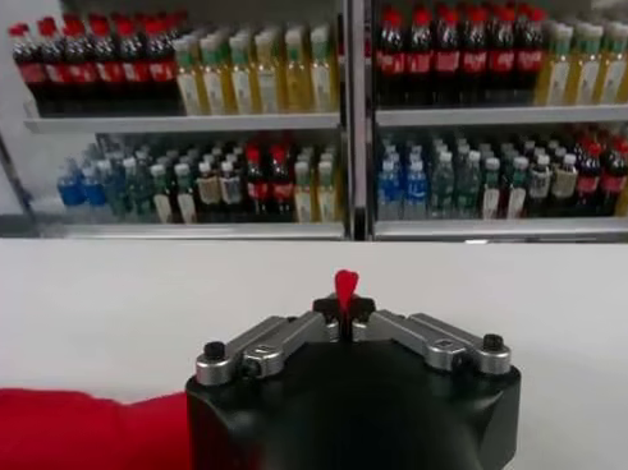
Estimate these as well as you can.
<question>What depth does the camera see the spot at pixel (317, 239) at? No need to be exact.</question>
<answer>Roughly 1.3 m from the viewpoint.</answer>
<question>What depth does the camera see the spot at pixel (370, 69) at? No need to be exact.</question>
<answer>Roughly 1.0 m from the viewpoint.</answer>
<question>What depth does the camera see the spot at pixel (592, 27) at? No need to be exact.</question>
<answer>Roughly 1.0 m from the viewpoint.</answer>
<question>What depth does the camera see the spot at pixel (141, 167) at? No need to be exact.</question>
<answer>Roughly 1.3 m from the viewpoint.</answer>
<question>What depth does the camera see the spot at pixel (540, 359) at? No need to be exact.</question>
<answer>Roughly 0.3 m from the viewpoint.</answer>
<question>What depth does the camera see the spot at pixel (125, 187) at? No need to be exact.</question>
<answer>Roughly 1.3 m from the viewpoint.</answer>
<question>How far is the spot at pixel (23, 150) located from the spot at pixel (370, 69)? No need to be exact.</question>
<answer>It comes to 1.0 m.</answer>
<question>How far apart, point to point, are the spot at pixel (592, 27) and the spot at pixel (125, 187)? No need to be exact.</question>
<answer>Roughly 1.4 m in a straight line.</answer>
